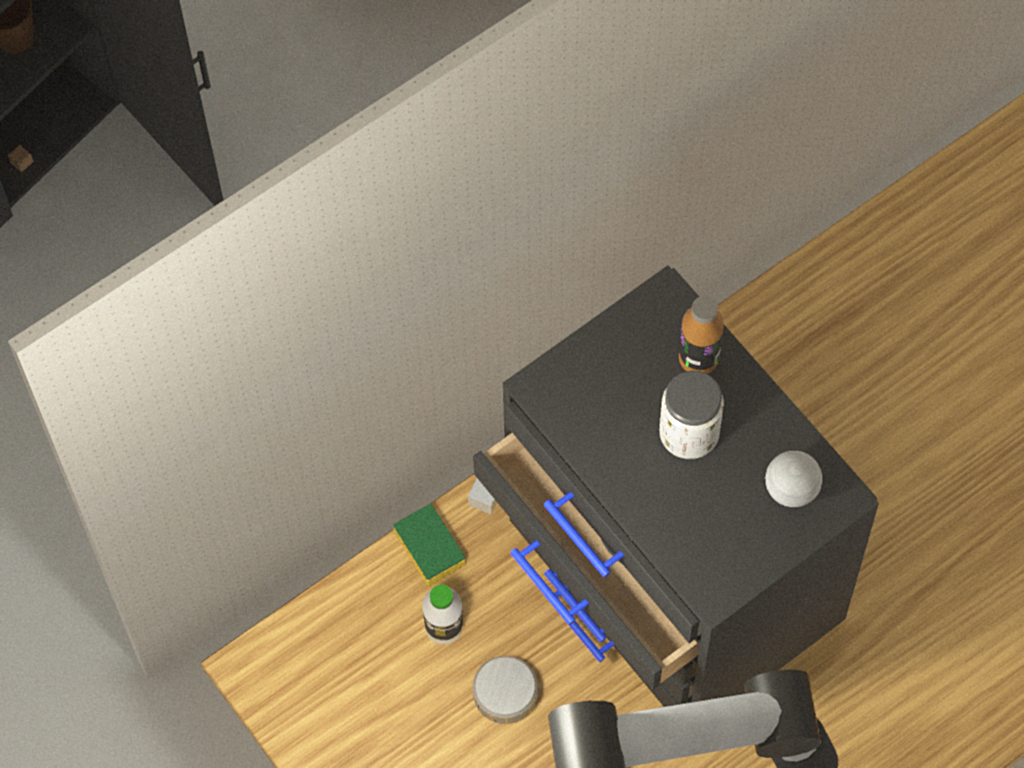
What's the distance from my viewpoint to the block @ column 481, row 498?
~394 cm
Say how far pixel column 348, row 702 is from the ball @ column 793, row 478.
~75 cm
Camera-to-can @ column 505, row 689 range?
~383 cm
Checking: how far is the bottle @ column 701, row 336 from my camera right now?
~348 cm
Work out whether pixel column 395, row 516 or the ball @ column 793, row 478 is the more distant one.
Pixel column 395, row 516
